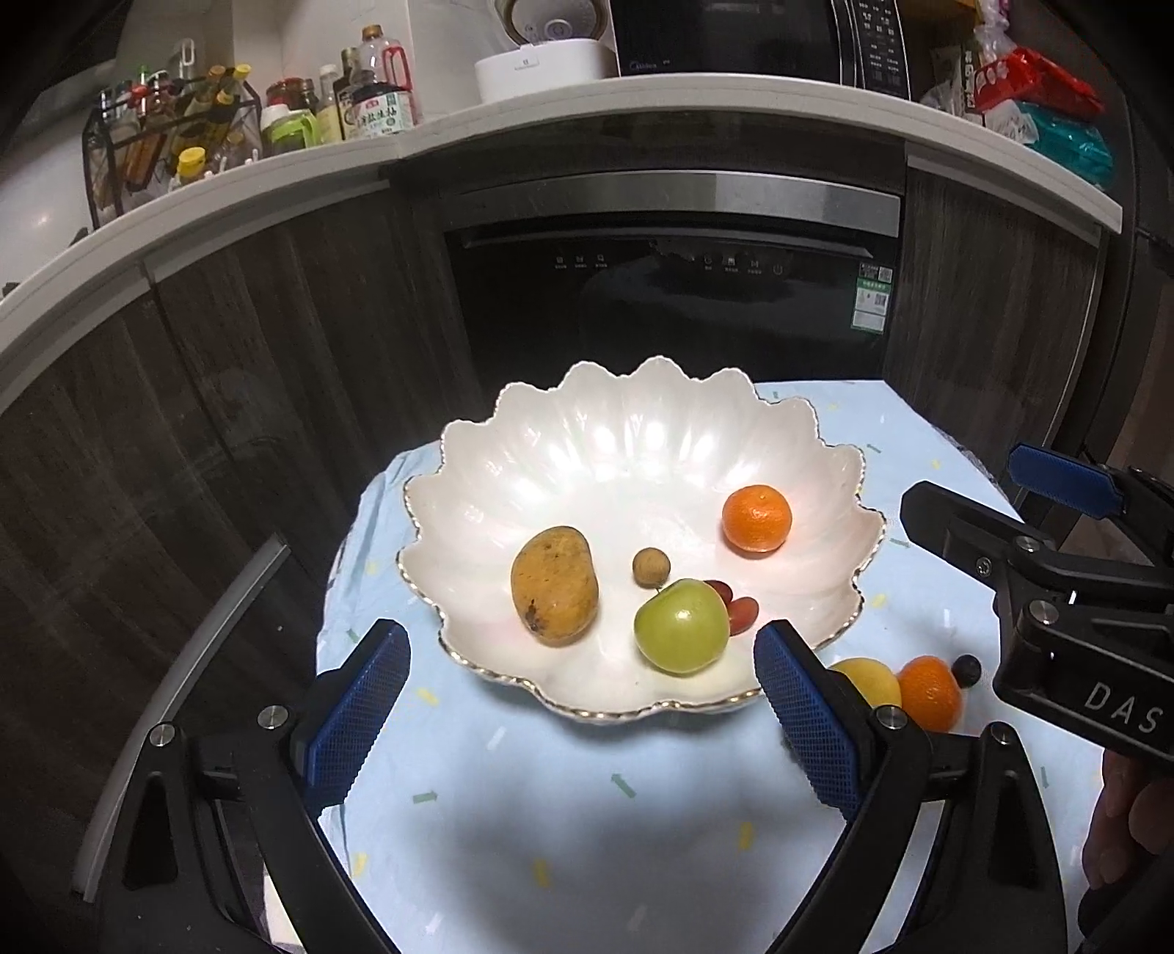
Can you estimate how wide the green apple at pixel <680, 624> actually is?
4.5 centimetres
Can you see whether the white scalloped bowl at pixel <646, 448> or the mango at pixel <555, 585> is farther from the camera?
the white scalloped bowl
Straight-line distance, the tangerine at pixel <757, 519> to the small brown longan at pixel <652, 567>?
7.0 centimetres
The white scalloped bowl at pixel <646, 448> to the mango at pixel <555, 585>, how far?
15.9 centimetres
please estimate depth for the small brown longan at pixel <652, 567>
26.0 centimetres
